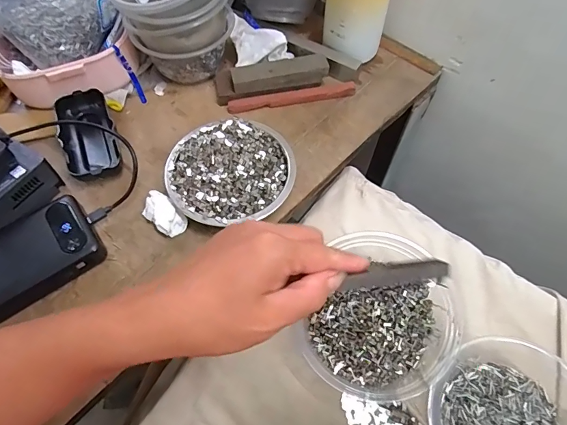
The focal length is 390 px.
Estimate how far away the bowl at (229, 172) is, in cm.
38.3
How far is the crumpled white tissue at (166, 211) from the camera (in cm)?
36.6
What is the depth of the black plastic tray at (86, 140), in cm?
40.4
